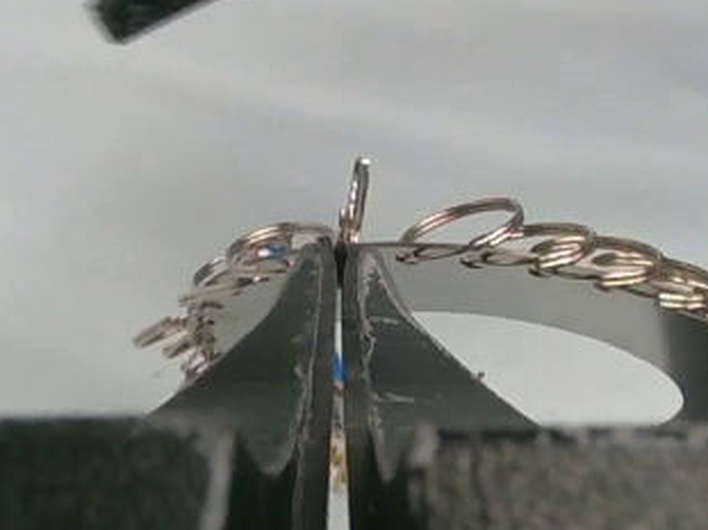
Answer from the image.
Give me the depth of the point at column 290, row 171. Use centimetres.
48.2
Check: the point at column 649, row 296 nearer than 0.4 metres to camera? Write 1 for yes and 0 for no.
1
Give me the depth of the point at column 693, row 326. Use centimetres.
17.0
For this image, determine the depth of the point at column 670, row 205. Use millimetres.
463
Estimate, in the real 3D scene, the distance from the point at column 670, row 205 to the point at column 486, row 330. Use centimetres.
12.4
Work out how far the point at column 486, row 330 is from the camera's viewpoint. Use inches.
16.9
